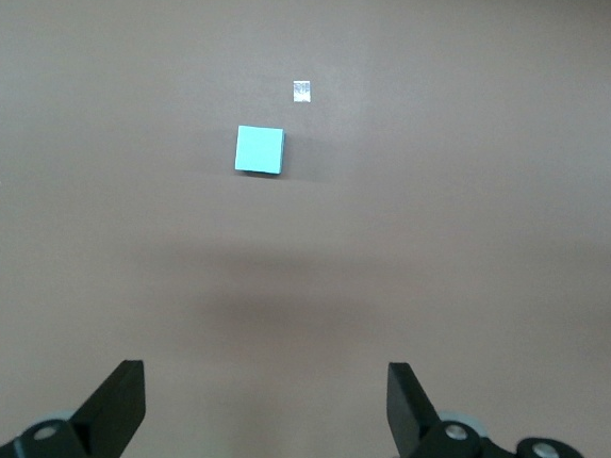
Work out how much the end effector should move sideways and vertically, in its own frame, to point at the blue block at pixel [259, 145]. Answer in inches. Left: 1.5 in, up: 4.7 in
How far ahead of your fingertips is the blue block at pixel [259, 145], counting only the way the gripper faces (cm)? 40.8 cm
